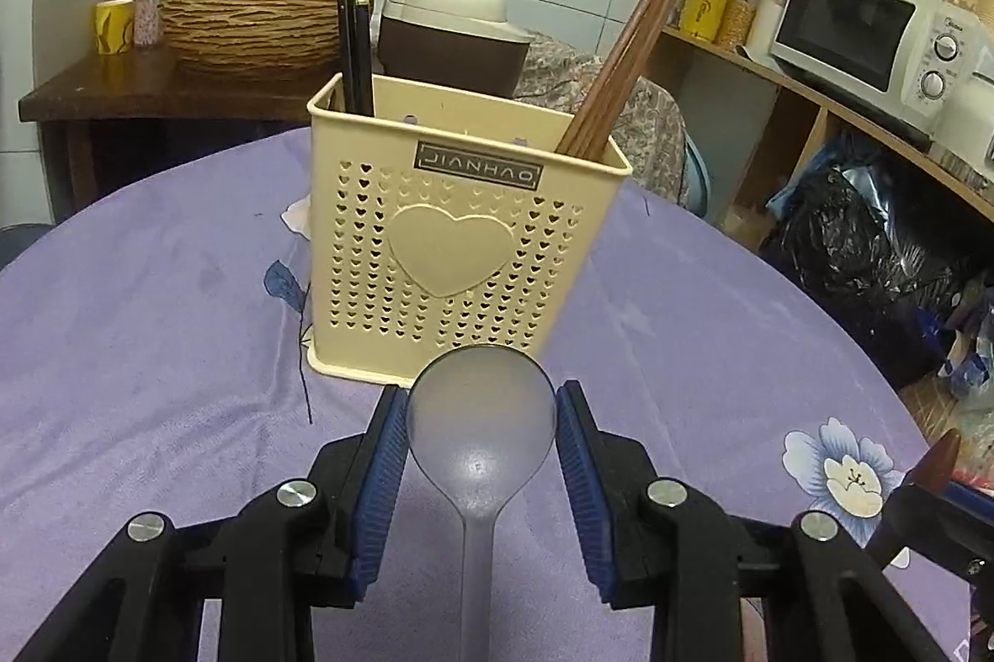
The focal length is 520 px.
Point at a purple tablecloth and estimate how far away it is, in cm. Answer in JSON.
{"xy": [146, 357], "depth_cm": 24.7}
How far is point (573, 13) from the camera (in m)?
1.16
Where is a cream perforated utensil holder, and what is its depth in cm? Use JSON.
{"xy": [465, 240], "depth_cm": 23.0}
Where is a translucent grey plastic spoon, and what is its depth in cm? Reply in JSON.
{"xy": [480, 425], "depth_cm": 11.5}
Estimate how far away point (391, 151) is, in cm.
20.5
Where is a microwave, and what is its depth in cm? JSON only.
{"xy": [861, 46], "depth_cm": 69.3}
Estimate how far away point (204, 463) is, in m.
0.21
